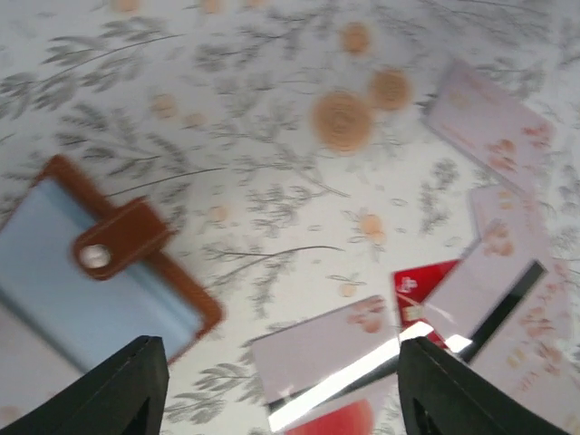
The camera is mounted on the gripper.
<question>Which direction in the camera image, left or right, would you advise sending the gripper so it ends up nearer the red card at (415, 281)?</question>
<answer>right</answer>
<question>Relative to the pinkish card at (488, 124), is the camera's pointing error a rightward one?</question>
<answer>no</answer>
